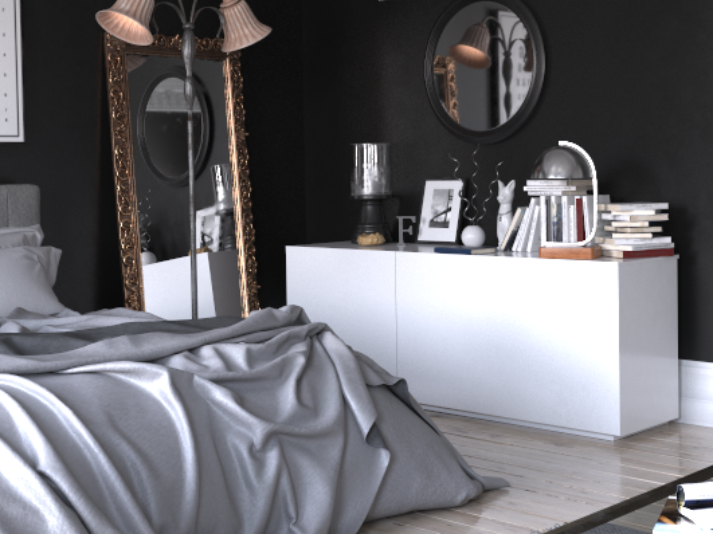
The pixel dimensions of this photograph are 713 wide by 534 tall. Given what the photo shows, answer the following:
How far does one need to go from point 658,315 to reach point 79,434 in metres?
3.19

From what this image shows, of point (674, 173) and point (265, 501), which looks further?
point (674, 173)

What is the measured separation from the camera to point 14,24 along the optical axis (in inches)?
257

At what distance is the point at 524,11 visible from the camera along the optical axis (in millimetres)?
6668

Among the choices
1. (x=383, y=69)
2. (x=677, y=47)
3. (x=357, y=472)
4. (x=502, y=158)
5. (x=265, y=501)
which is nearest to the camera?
(x=265, y=501)

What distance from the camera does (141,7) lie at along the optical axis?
6.25m

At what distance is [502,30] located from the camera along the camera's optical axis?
6.81 m

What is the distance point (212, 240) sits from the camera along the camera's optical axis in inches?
293

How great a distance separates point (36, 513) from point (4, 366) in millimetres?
645

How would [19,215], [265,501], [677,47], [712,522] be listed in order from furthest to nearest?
[19,215], [677,47], [265,501], [712,522]

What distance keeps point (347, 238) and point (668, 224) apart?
2422 mm

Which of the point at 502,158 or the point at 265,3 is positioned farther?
the point at 265,3

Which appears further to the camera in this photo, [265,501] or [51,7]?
[51,7]

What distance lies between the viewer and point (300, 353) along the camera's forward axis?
4.57 metres

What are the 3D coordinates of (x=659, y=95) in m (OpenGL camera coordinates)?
(1.59, 0.90, -6.14)

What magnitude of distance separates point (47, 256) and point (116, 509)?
2731 millimetres

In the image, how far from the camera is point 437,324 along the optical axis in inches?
256

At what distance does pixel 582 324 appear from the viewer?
582cm

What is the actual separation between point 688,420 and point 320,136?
319 cm

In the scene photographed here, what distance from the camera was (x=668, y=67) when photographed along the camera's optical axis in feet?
20.0

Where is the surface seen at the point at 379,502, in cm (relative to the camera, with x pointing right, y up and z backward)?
(9, -89, -455)

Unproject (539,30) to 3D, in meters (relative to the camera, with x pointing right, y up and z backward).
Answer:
(1.03, 1.34, -6.62)

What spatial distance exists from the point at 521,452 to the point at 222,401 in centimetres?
193
